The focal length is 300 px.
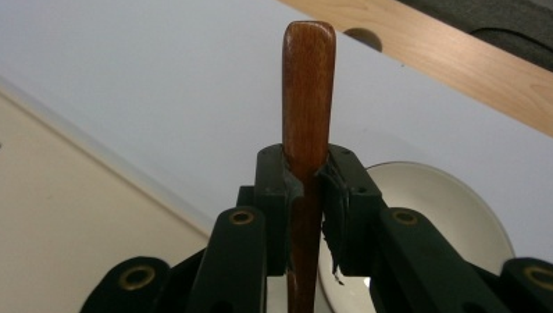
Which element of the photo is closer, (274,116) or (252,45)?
(274,116)

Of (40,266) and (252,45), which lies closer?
(40,266)

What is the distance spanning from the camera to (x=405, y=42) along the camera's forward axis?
0.342 m

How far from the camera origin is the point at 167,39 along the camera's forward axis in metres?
0.315

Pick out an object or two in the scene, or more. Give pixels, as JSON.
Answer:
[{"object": "bowl", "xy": [430, 210]}]

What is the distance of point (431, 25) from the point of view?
13.81 inches

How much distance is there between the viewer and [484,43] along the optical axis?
344 millimetres

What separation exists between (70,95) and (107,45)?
65 mm

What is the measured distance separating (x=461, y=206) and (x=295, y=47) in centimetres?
17.0

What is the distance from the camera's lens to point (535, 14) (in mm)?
1202

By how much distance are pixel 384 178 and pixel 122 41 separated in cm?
29.2

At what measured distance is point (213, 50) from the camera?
12.23 inches

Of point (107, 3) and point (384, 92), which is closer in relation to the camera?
point (384, 92)

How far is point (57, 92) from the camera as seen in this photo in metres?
0.290

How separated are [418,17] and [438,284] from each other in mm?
383

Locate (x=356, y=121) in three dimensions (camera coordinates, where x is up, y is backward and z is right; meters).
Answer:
(0.033, -0.285, 0.076)

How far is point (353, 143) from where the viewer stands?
10.92 inches

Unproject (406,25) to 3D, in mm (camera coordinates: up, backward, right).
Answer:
(154, -351, 153)
